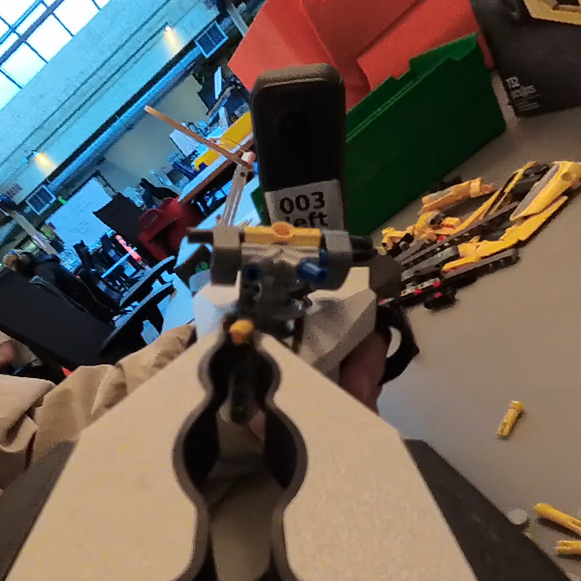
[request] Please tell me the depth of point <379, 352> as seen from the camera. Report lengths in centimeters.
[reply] Point <379, 352> appears at a camera distance of 23 cm.
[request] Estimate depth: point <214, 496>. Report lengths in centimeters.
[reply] The estimated depth of point <214, 496> from the camera is 37 cm.
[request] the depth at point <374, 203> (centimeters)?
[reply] The camera is separated from point <374, 203> by 65 cm.
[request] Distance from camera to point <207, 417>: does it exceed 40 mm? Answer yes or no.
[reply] Yes
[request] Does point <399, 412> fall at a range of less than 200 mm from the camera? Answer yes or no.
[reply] No
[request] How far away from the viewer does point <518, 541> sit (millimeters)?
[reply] From the lens, point <518, 541> is about 73 mm away.
